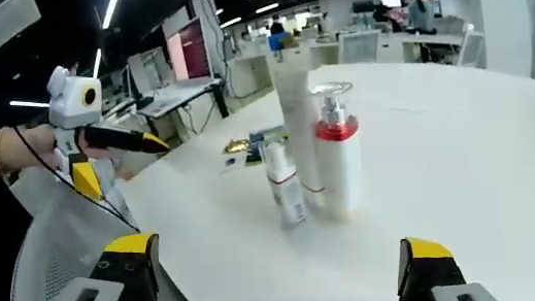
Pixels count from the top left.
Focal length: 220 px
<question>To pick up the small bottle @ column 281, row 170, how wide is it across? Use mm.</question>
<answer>About 32 mm</answer>
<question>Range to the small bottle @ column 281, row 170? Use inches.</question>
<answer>About 8.9 in</answer>
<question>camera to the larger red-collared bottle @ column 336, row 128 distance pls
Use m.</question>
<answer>About 0.201 m</answer>
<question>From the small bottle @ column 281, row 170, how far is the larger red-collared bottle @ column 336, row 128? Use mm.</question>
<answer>About 71 mm</answer>
